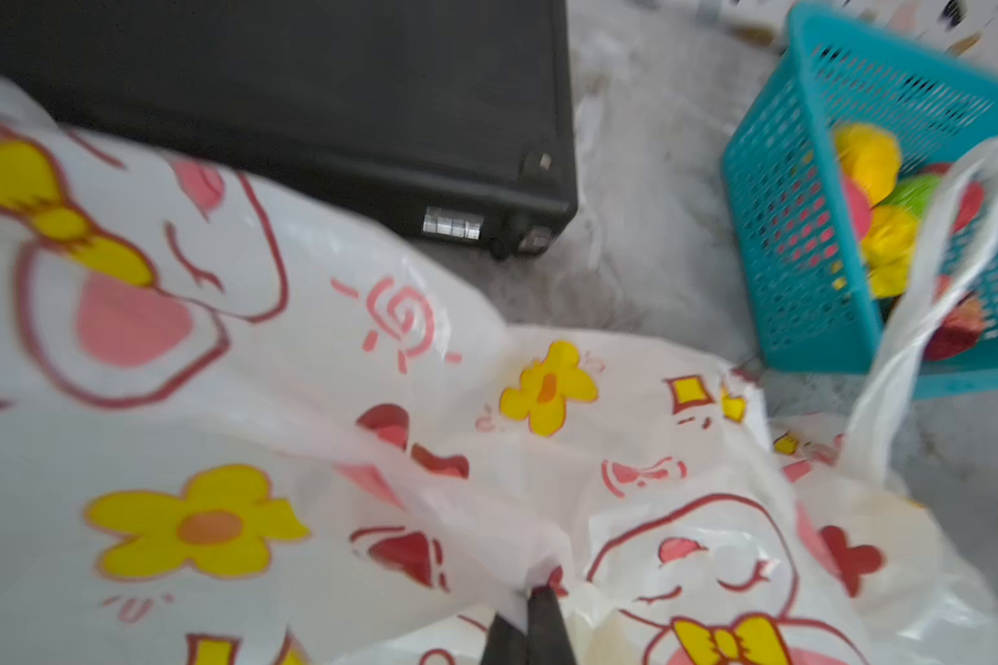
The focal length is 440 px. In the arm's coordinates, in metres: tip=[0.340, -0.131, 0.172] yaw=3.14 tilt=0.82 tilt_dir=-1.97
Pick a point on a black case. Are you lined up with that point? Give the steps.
Black case: at (292, 76)
Where the gripper would land if it went straight down: (441, 547)
Gap right in the picture ≈ -0.080 m
Gap up in the picture ≈ 0.194 m
Picture right, in the arm's axes = (cos(yaw), sin(yaw)) = (cos(3.14), sin(3.14)) = (-1.000, 0.002)
Picture up, in the arm's axes = (-sin(yaw), cos(yaw)) = (-0.002, -1.000)
Move = gap right * picture right + gap up * picture up = -0.080 * (-1.000, 0.002) + 0.194 * (-0.002, -1.000) = (0.080, -0.194) m
New position = tip + move = (0.340, -0.131) + (0.080, -0.194) = (0.420, -0.325) m
Distance to move = sqrt(0.080^2 + (-0.194)^2) = 0.210 m
Lined up (within 0.02 m)? 0.210 >= 0.02, so no
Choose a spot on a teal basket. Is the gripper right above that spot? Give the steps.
Teal basket: at (785, 239)
Where the gripper would land if it went straight down: (441, 547)
Gap right in the picture ≈ 0.236 m
Gap up in the picture ≈ 0.182 m
Picture right, in the arm's axes = (cos(yaw), sin(yaw)) = (cos(3.14), sin(3.14)) = (-1.000, 0.002)
Picture up, in the arm's axes = (-sin(yaw), cos(yaw)) = (-0.002, -1.000)
Move = gap right * picture right + gap up * picture up = 0.236 * (-1.000, 0.002) + 0.182 * (-0.002, -1.000) = (-0.236, -0.182) m
New position = tip + move = (0.340, -0.131) + (-0.236, -0.182) = (0.104, -0.313) m
Distance to move = sqrt((-0.236)^2 + (-0.182)^2) = 0.298 m
Lined up (within 0.02 m)? 0.298 >= 0.02, so no
